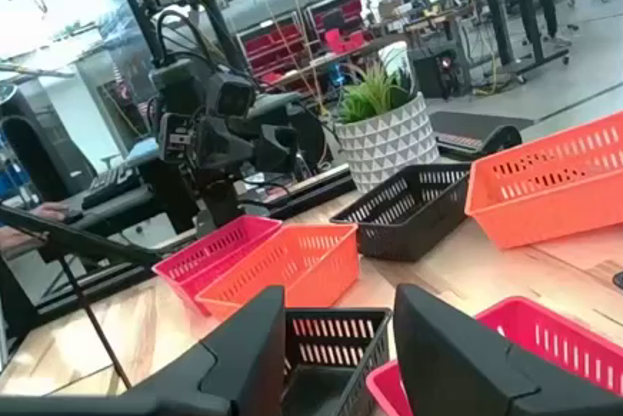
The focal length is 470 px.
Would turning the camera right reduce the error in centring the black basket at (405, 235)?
yes
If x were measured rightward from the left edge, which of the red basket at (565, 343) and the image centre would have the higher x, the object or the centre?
the object
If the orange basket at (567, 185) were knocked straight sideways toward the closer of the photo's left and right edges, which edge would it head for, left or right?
right
